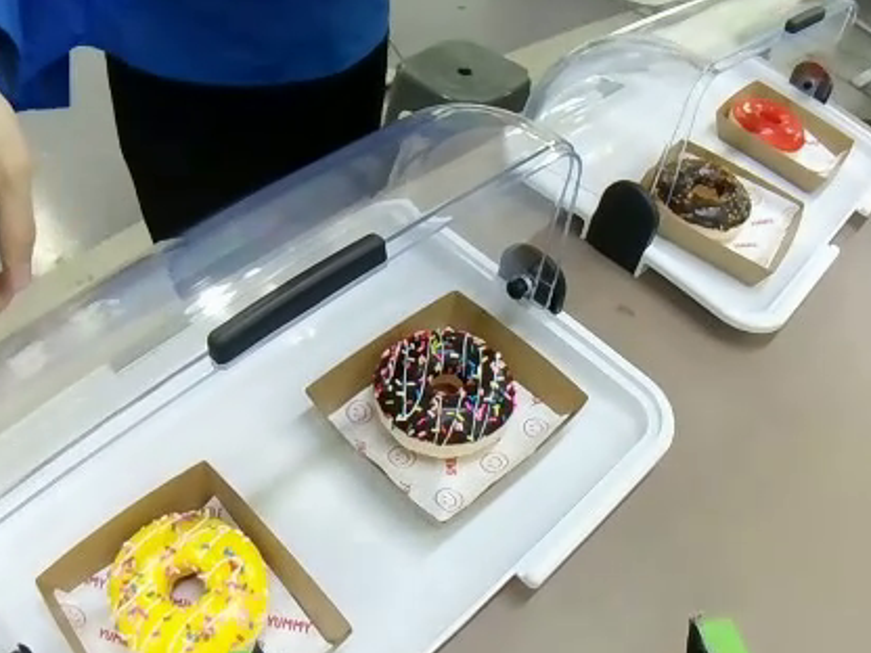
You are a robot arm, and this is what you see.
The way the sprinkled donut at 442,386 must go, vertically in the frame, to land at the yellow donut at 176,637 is down.
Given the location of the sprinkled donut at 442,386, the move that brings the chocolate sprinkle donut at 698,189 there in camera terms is 0.234 meters left, 0.192 meters down and 0.166 meters back.
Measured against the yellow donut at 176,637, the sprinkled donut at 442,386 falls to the right in the image.
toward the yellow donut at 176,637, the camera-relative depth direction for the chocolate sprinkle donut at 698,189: closer
